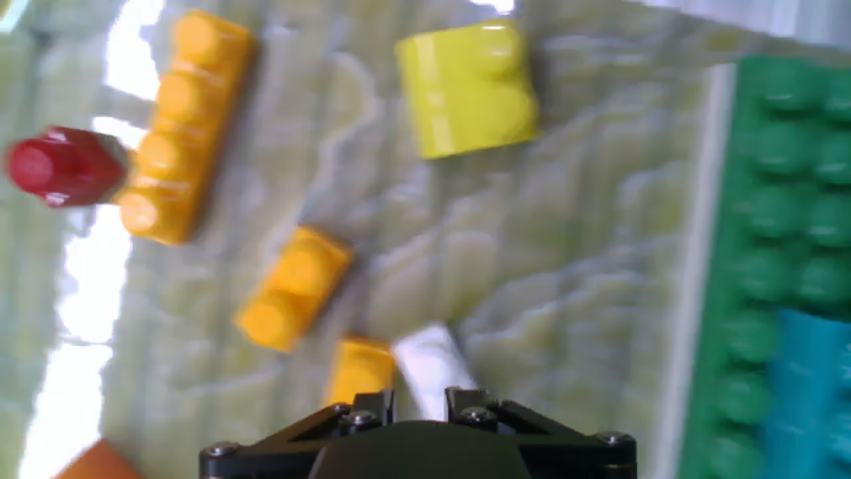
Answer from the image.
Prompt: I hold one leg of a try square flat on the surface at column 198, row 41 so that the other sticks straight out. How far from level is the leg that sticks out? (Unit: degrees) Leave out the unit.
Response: 75

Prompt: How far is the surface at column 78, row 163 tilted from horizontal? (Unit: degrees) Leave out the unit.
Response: 77

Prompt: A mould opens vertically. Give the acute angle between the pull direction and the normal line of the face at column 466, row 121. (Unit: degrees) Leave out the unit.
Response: 3

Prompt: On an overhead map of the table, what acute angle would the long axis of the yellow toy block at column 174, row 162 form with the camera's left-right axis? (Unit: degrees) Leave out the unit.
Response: 71

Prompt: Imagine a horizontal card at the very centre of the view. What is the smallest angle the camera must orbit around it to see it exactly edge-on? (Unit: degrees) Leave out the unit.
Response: 87

